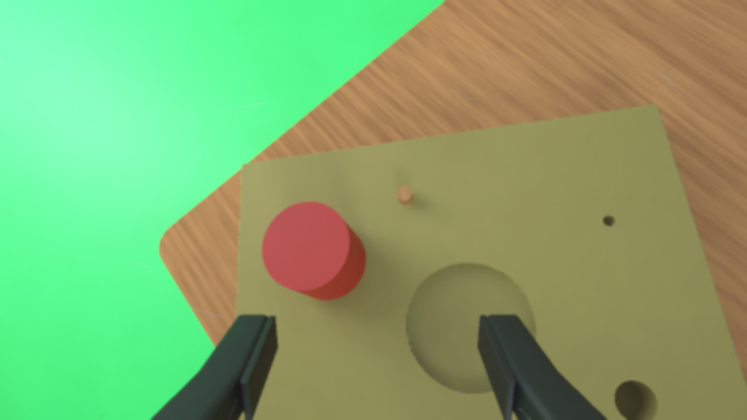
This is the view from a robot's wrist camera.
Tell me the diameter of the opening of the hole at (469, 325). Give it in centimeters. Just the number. 5.2
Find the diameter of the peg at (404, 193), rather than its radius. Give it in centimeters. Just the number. 0.7
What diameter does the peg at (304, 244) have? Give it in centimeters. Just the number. 3.5
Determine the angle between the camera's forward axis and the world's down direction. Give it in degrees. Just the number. 21
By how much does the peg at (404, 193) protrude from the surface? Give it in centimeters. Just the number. 0.6
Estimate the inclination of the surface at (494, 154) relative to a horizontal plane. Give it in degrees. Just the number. 0
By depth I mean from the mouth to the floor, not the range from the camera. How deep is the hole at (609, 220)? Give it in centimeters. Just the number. 0.5
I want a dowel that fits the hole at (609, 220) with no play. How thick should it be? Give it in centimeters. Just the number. 0.5
